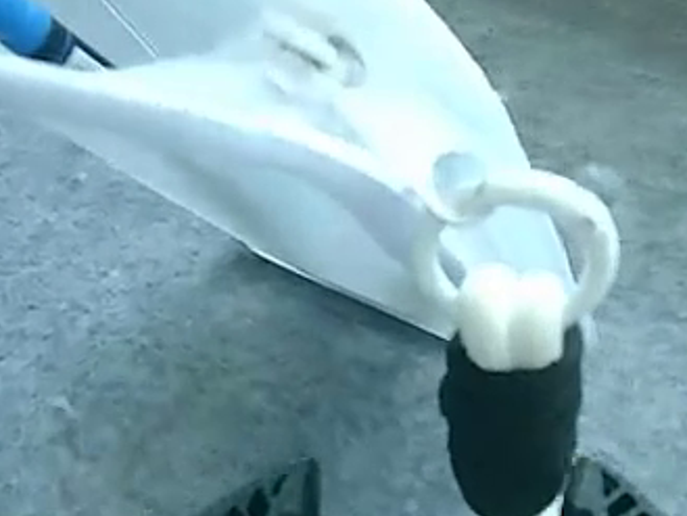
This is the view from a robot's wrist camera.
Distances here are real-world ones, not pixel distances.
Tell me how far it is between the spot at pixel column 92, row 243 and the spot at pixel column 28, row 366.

0.058 metres.

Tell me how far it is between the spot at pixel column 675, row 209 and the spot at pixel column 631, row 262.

0.033 metres.

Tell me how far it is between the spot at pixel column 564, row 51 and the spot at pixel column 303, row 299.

0.183 metres.

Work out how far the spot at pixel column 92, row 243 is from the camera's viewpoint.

0.340 metres.

